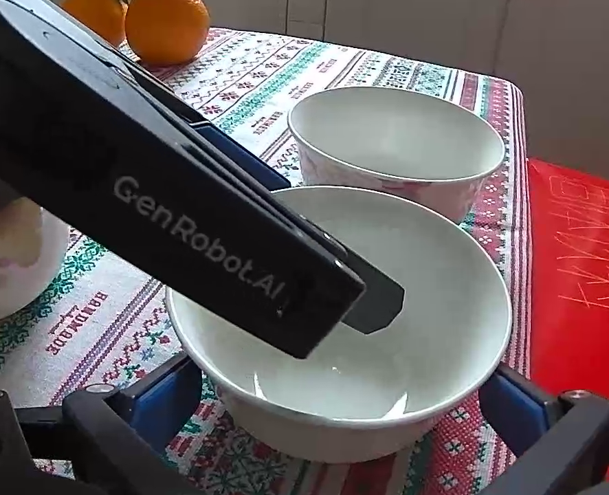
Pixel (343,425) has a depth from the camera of 10.6 cm.
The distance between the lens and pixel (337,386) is 16.7 cm.
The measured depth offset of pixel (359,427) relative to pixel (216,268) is 2.4 cm.
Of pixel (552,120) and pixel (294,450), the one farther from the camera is pixel (552,120).
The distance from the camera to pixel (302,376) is 16.9 cm.
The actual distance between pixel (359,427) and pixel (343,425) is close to 0.4 cm.
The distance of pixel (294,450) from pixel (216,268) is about 6.5 cm.
